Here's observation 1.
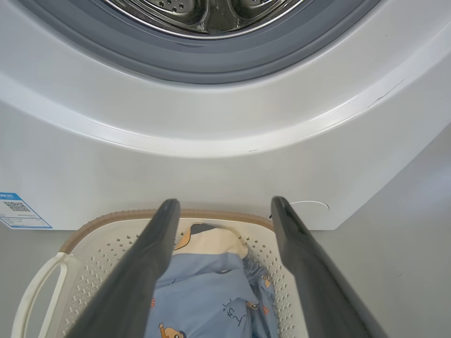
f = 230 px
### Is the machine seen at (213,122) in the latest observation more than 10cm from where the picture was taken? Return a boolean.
true

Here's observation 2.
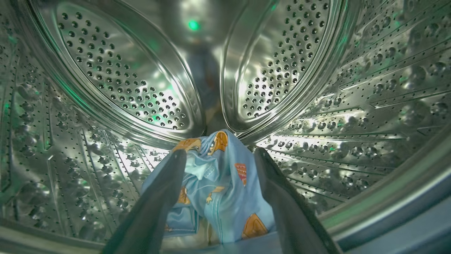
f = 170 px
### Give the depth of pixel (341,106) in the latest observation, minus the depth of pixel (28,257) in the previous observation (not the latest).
-10.7cm

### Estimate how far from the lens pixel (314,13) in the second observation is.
28.8cm

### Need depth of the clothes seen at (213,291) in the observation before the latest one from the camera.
29.2cm

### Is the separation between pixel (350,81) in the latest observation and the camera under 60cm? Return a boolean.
true

